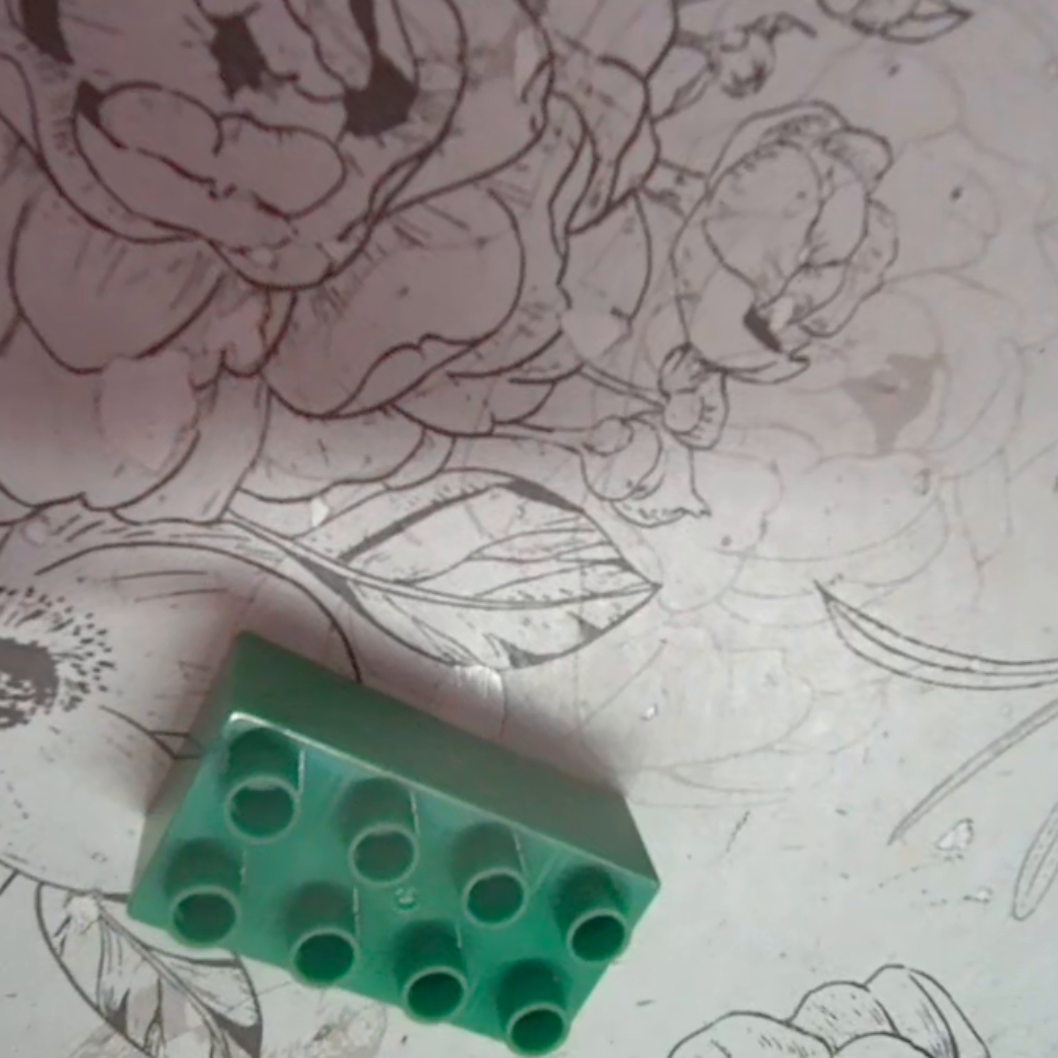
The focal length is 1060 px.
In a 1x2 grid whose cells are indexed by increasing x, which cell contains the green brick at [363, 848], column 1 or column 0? column 0
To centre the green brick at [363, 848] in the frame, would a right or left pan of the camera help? left
